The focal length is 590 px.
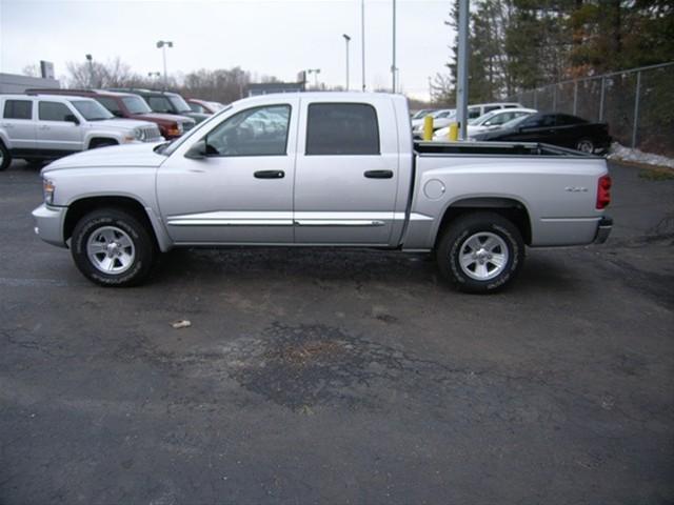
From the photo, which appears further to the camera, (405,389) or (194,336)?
(194,336)

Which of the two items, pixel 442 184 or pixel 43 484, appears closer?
pixel 43 484

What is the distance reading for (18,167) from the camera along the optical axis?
1634 cm

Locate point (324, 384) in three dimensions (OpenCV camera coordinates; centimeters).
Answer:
(-8, 88, 397)

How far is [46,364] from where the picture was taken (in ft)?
14.0

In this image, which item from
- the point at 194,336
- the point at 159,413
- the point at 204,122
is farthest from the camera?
the point at 204,122

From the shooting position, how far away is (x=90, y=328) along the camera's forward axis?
4.92m

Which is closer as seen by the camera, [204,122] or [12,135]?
[204,122]

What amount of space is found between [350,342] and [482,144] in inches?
130

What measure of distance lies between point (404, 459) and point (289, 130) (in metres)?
3.46

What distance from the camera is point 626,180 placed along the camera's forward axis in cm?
1420

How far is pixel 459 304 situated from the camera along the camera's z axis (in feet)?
18.5

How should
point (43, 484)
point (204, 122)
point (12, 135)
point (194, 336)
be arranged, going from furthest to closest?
point (12, 135) → point (204, 122) → point (194, 336) → point (43, 484)

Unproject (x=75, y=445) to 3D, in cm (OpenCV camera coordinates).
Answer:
(-143, 106, 325)

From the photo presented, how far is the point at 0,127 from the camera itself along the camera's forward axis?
14.8 m

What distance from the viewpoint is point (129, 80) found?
189 ft

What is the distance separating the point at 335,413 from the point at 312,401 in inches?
8.1

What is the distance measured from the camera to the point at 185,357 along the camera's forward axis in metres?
4.40

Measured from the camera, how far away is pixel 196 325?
16.5 feet

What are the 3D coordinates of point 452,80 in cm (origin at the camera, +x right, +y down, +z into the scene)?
(1265, -1889, 6512)

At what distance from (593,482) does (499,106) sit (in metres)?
27.6

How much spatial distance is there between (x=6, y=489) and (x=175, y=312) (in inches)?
98.8

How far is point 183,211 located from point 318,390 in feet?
8.52
